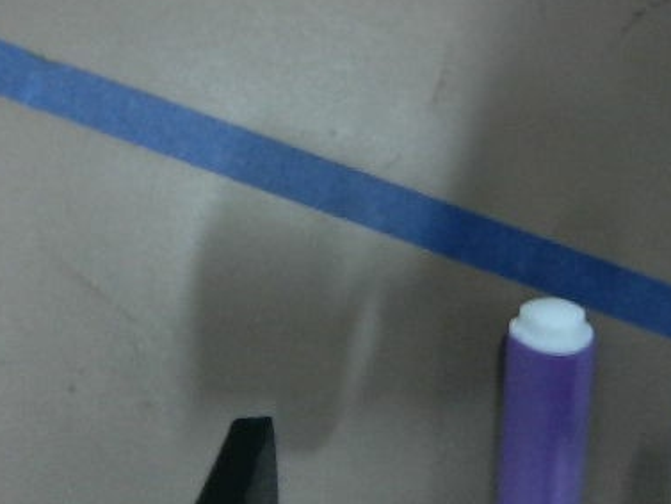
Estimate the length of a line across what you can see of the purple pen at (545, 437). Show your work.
True span ≈ 1.7 cm
Edges: (499, 435), (586, 439)
Span in pixels = √((586 - 499)² + (439 - 435)²) = 87 px
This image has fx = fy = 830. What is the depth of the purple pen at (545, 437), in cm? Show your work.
Distance = focal length × true span / span in pixels = 830 × 1.7 / 87 = 16.2 cm
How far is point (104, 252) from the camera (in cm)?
16.2
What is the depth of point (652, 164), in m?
0.156
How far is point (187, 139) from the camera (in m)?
0.158
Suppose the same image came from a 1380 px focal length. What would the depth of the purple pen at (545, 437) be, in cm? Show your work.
Distance = focal length × true span / span in pixels = 1380 × 1.7 / 87 = 27.0 cm
